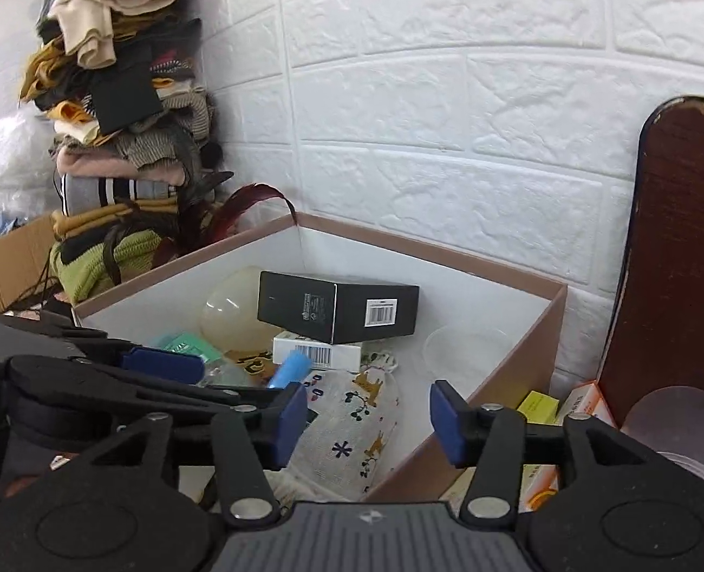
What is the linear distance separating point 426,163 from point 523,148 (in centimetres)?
8.2

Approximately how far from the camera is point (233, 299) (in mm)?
365

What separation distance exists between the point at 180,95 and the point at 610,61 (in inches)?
18.29

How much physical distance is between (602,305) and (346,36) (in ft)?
0.938

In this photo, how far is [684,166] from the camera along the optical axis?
0.148m

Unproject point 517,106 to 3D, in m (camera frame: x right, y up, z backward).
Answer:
(0.103, 0.113, -0.222)

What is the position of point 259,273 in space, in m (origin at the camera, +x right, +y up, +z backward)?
(-0.087, 0.012, -0.374)

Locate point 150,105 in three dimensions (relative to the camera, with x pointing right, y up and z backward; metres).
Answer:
(-0.242, 0.214, -0.406)

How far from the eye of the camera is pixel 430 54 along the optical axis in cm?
24.8

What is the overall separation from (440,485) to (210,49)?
1.783ft

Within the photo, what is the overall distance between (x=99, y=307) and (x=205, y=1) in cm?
40.8

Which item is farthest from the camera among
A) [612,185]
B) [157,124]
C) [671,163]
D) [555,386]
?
[157,124]

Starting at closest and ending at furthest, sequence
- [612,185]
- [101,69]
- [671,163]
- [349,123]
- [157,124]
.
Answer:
[671,163] < [612,185] < [349,123] < [101,69] < [157,124]

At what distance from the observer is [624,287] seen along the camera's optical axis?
0.668 ft

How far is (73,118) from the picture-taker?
0.382 m

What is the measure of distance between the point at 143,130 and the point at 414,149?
34.8cm

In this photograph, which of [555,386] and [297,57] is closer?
[555,386]

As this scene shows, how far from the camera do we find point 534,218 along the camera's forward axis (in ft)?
0.811

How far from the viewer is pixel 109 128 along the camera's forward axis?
39.0 centimetres

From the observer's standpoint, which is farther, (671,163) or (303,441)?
(303,441)

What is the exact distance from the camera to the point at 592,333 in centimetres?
24.2

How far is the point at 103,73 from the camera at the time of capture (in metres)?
0.370

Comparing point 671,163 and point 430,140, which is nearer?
point 671,163
